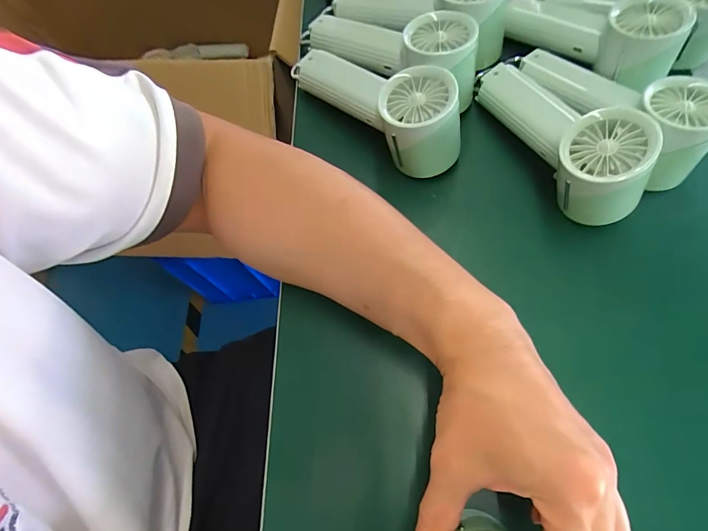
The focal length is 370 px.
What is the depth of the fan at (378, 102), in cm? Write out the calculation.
Edge pixels: (310, 49), (452, 167)
Actual size ≈ 16.2 cm
Apparent size = sqrt((452 - 310)^2 + (167 - 49)^2) = 185 px
Distance = focal length * actual size / apparent size = 370 * 16.2 / 185 = 32.4 cm
